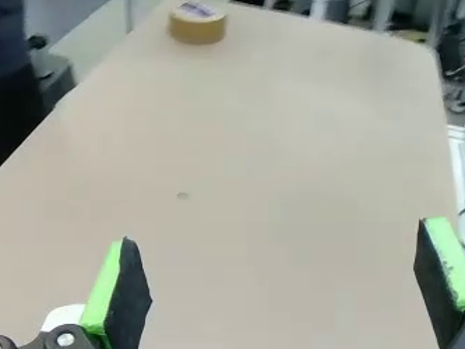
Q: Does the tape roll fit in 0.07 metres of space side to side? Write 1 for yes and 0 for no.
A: 0
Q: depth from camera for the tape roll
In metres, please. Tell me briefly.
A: About 0.889 metres.
